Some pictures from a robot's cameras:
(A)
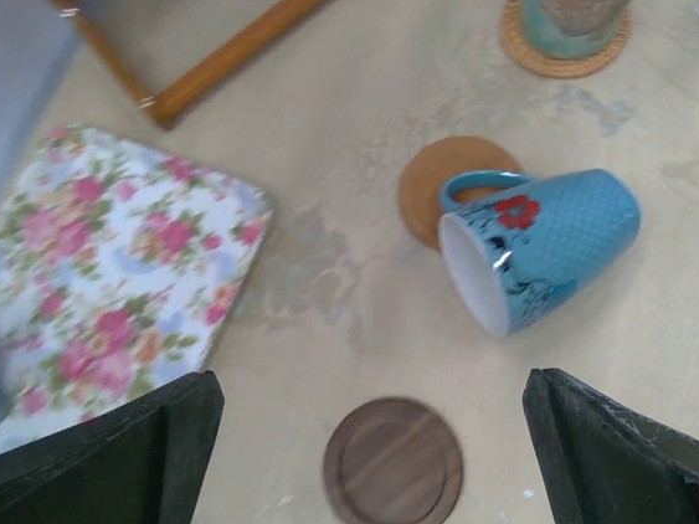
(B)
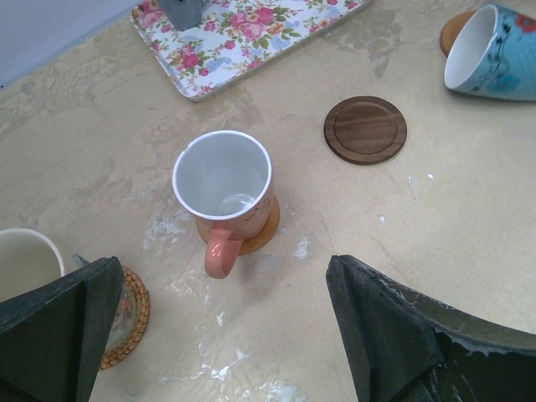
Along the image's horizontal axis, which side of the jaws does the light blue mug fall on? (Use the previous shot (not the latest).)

right

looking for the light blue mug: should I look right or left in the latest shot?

right

